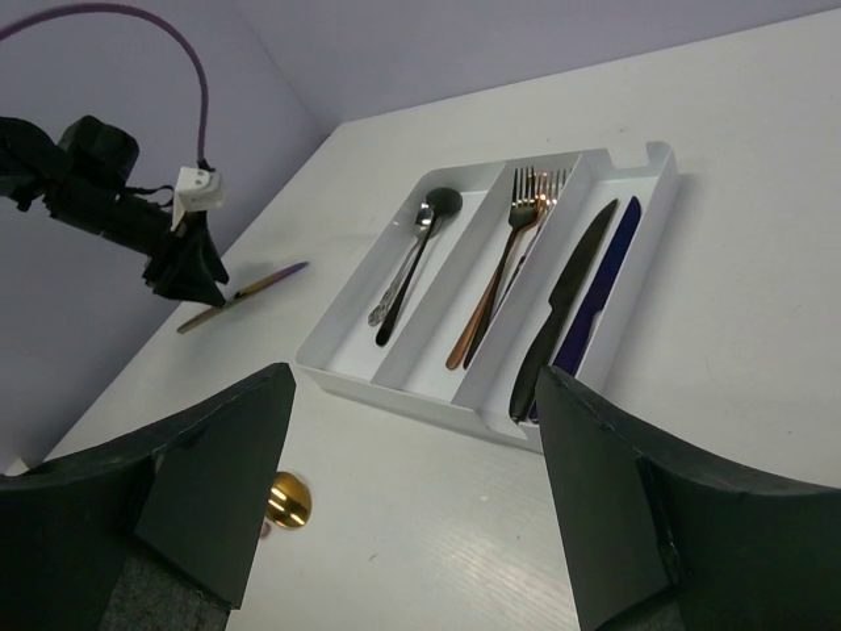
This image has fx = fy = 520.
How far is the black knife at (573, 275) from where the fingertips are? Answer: 28 centimetres.
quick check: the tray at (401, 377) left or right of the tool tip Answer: Left.
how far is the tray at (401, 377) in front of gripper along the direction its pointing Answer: 15 centimetres.
